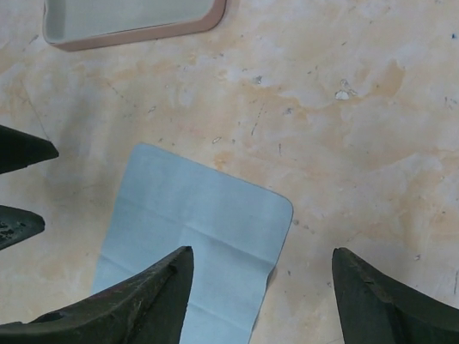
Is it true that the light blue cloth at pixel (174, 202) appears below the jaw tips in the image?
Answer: No.
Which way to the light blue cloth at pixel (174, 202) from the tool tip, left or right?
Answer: Left.
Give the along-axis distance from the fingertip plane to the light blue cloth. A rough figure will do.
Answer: 7 cm.
